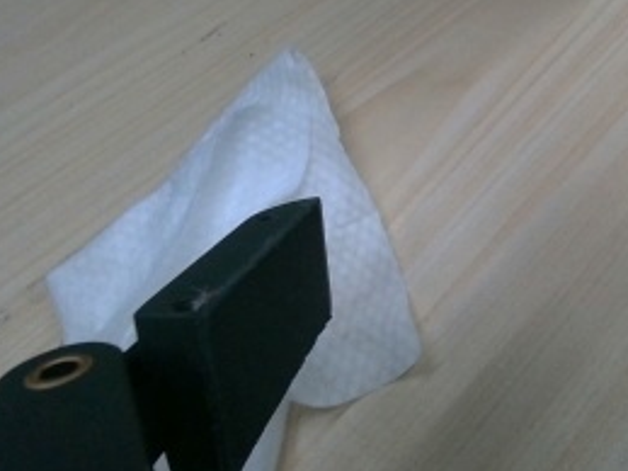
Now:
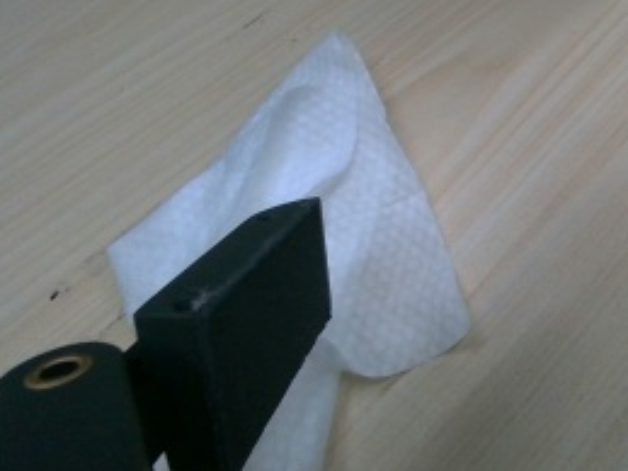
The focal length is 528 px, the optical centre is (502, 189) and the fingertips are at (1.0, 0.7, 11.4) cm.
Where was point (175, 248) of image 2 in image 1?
[118, 276]
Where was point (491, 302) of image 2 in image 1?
[444, 325]
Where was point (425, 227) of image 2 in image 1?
[379, 249]
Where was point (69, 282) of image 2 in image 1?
[8, 310]
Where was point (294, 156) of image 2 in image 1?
[244, 177]
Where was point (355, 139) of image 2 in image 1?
[307, 159]
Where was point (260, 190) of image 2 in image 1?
[208, 213]
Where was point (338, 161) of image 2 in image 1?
[289, 182]
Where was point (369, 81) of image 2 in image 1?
[323, 99]
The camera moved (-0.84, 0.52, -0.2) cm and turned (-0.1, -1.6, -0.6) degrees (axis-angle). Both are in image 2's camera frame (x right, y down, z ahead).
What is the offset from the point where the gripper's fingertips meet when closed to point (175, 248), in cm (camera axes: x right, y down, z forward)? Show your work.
In image 1: (118, 276)
Lens distortion: small
Corrected for the turn = (118, 276) rotated by (0.1, 1.6, 0.6) degrees = (139, 269)
Shift in x = 139 - 175 = -36 px
Pixels from centre = 139 - 502 = -363 px
Depth = (focal length * move right - pixels from centre * move ahead) / shift = (528 * (-0.84) - (-363) * (-0.2)) / (-36) = (-443.52 - 72.6) / (-36) = -516.12 / (-36) = 14.3 cm
Right of the camera = (x - centre x) * depth / focal length = (175 - 502) * 14.3 / 528 = -8.9 cm
Down from the camera = (y - centre y) * depth / focal length = (248 - 189) * 14.3 / 528 = 1.6 cm
Offset = (right, down, depth) - fingertips = (-8.9, 1.6, 14.3) - (1.0, 0.7, 11.4) = (-9.9, 0.9, 2.9) cm
If I closed now, would that point be between the fingertips? no
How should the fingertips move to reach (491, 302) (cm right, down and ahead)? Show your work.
In image 1: (444, 325)
Lens distortion: small
Corrected for the turn = (444, 325) rotated by (0.1, 1.6, 0.6) degrees = (457, 323)
Shift in x = 457 - 491 = -34 px
Pixels from centre = 457 - 502 = -45 px
Depth = (focal length * move right - pixels from centre * move ahead) / shift = (528 * (-0.84) - (-45) * (-0.2)) / (-34) = (-443.52 - 9) / (-34) = -452.52 / (-34) = 13.3 cm
Right of the camera = (x - centre x) * depth / focal length = (491 - 502) * 13.3 / 528 = -0.3 cm
Down from the camera = (y - centre y) * depth / focal length = (302 - 189) * 13.3 / 528 = 2.8 cm
Offset = (right, down, depth) - fingertips = (-0.3, 2.8, 13.3) - (1.0, 0.7, 11.4) = (-1.3, 2.1, 1.9) cm
If I closed now, would that point be between the fingertips? no
